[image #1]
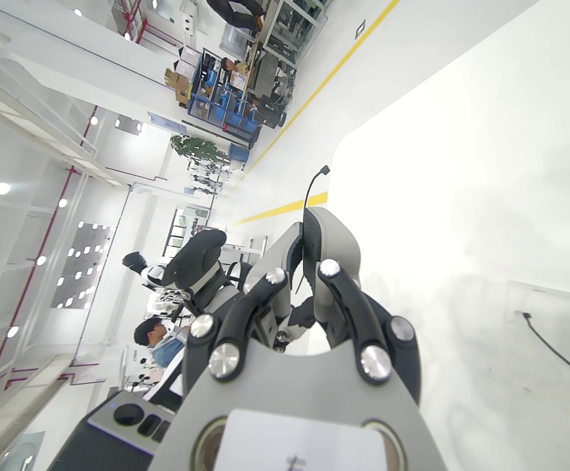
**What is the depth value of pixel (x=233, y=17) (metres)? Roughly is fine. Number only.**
2.8

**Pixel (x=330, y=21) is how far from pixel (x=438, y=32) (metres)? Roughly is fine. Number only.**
2.2

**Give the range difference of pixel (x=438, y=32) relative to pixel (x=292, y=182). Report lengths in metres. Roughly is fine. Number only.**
-1.3

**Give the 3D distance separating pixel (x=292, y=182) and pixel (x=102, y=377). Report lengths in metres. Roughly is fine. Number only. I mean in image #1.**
6.5

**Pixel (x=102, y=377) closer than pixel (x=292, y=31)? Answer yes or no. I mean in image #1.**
No

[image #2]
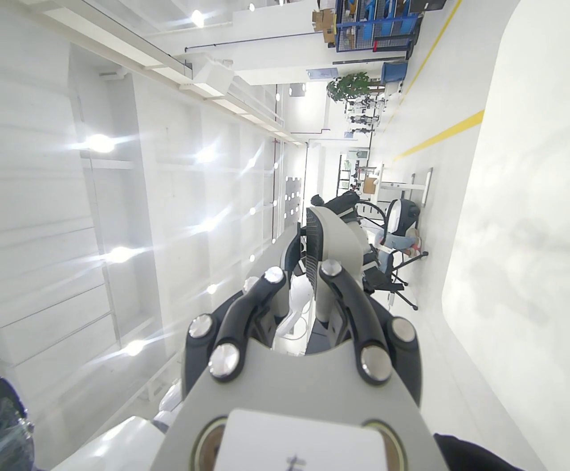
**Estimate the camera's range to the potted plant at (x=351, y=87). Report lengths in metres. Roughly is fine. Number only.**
4.9

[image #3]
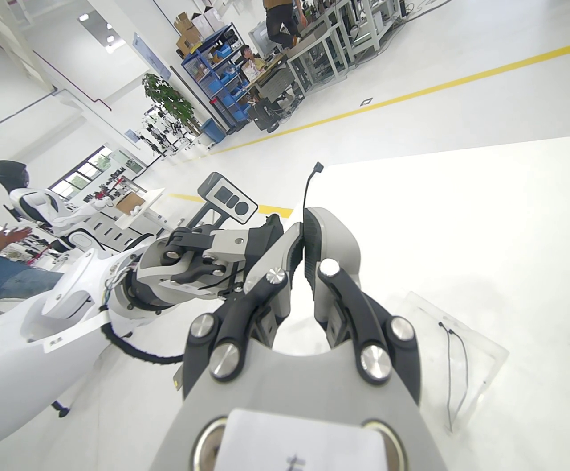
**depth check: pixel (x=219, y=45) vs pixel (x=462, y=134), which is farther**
pixel (x=219, y=45)

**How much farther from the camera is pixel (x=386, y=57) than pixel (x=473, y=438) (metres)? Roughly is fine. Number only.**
2.6

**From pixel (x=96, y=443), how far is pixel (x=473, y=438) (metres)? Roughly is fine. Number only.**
2.3

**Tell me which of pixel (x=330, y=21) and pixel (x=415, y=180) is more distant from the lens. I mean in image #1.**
pixel (x=330, y=21)

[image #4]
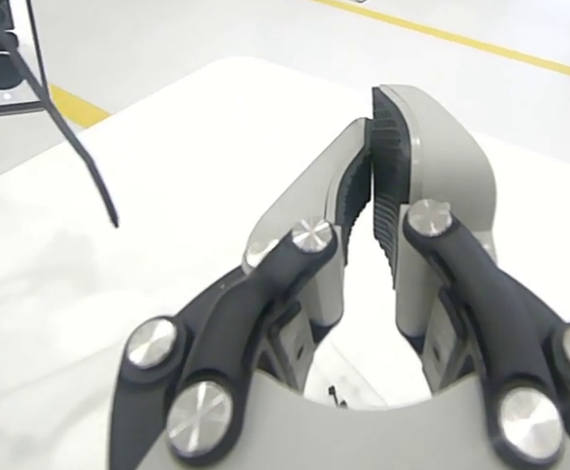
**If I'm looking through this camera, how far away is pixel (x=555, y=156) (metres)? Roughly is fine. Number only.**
1.4

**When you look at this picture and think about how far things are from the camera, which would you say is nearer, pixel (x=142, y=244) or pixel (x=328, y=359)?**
pixel (x=328, y=359)

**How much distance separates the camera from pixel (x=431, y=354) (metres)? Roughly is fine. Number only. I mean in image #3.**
0.2

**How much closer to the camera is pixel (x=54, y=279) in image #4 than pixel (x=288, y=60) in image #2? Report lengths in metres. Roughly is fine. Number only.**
4.1

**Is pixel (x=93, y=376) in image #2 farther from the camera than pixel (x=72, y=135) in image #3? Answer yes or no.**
No

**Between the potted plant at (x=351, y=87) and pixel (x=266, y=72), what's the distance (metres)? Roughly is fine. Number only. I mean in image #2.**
2.1

